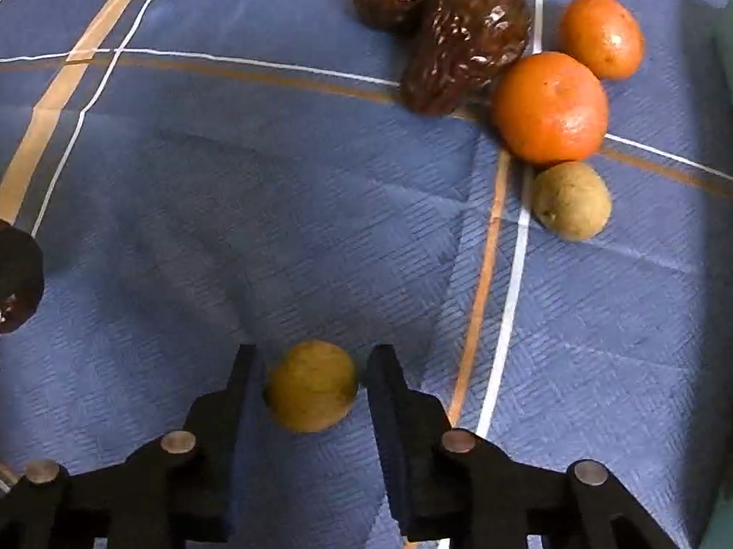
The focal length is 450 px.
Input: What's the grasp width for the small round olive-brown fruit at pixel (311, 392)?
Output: approximately 2.4 cm
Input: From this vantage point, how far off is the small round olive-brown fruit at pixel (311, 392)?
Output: approximately 11.6 cm
